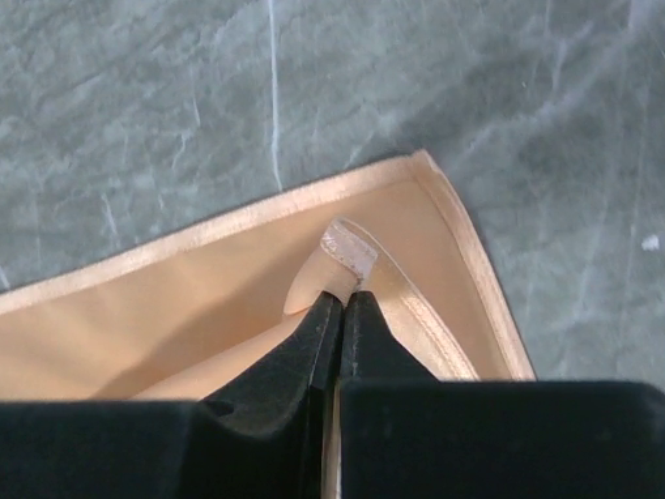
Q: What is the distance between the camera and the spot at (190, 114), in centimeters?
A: 21.5 centimeters
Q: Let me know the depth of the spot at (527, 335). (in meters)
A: 0.195 meters
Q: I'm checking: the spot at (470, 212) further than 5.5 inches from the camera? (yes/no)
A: Yes
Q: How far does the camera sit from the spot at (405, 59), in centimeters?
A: 18.7 centimeters
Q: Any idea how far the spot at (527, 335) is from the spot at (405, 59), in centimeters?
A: 10.4 centimeters
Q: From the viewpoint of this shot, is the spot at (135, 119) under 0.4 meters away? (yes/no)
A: Yes
